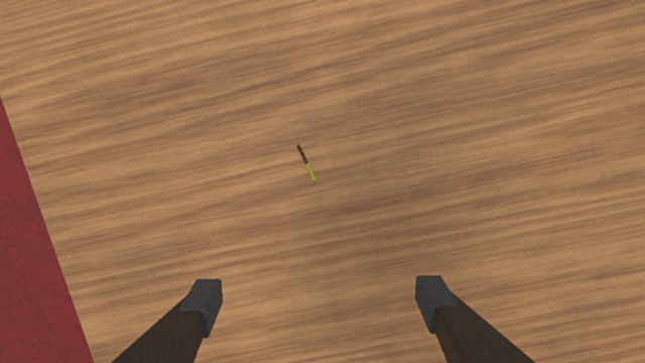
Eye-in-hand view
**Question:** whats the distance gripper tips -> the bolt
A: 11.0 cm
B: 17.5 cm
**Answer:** B

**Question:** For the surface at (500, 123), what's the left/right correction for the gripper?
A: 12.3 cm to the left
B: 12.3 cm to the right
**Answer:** B

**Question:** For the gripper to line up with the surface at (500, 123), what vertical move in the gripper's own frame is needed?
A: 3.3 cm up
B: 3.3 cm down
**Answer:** A

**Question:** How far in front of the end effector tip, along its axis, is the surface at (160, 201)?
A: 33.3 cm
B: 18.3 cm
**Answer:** B

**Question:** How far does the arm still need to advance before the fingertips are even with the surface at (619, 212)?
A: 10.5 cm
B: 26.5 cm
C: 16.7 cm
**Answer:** C

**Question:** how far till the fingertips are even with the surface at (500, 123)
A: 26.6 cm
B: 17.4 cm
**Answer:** B

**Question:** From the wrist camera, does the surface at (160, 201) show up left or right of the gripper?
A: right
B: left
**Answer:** B

